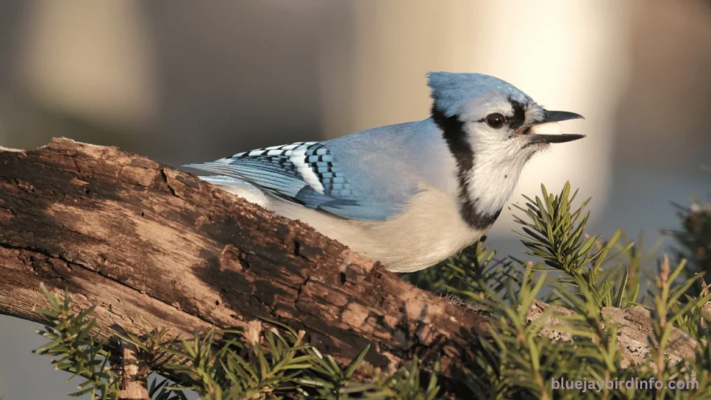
How wide is the bird at <405, 171> where the fingers would close on it?
9.0 cm
Find the distance between the bird at <405, 171> and the camera.
46.8 cm
